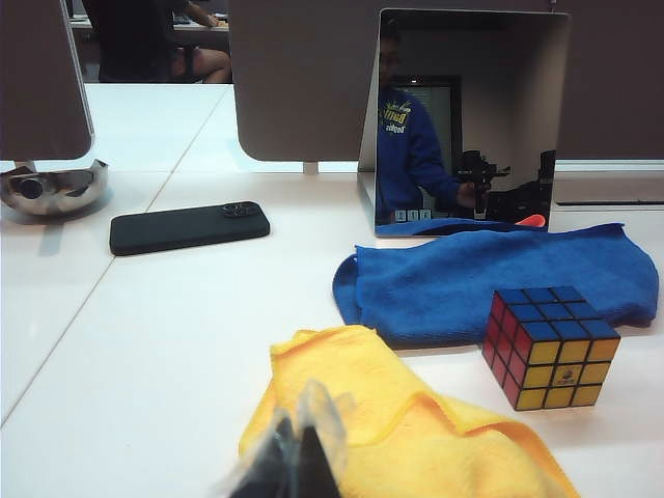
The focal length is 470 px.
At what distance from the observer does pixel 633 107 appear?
0.69 meters

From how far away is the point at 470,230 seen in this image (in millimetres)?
533

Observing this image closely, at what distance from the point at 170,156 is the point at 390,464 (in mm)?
659

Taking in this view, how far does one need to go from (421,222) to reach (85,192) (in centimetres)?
38.5

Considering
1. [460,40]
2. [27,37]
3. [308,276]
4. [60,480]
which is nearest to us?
[60,480]

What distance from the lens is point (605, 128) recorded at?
704 mm

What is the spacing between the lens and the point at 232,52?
607 millimetres

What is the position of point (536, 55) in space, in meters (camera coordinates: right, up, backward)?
(0.204, 0.203, -0.494)

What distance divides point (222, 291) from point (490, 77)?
13.82 inches

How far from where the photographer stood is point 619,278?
428 millimetres

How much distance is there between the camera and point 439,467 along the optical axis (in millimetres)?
214

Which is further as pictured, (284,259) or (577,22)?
(577,22)

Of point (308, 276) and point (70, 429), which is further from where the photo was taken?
point (308, 276)

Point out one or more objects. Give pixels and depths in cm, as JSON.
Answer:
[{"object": "blue rag", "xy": [488, 281], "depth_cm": 43.3}, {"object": "yellow cloth", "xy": [415, 437], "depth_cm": 25.2}]

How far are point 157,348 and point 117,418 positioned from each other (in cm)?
6.7

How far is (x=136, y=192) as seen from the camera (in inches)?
24.43

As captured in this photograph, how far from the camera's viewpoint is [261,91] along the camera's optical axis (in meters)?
0.63

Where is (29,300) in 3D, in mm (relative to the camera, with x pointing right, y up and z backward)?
(-265, -43, -402)
